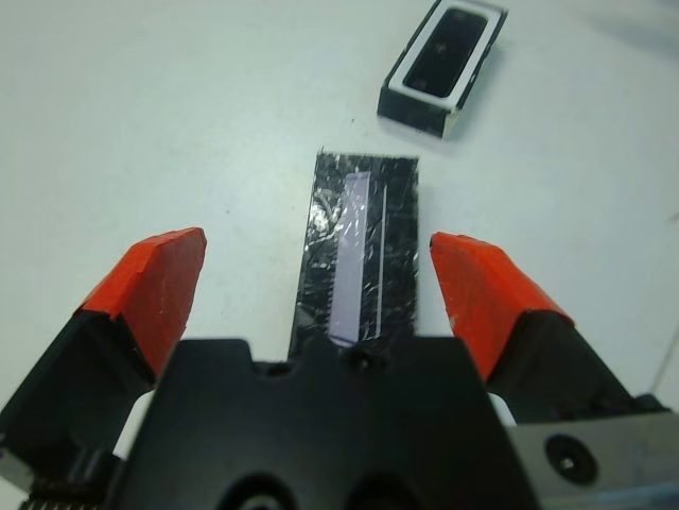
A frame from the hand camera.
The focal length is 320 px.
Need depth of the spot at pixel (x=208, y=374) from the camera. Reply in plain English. Looks like 5.3 cm.
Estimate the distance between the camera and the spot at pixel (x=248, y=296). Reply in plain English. 16.4 cm or so.
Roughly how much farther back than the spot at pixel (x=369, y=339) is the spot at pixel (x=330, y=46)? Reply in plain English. The gap is 9.8 cm.
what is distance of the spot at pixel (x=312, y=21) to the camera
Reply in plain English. I'd say 23.7 cm.
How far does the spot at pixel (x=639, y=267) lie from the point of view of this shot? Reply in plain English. I'd say 17.5 cm.
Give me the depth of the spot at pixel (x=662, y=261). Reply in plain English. I'd estimate 17.7 cm.
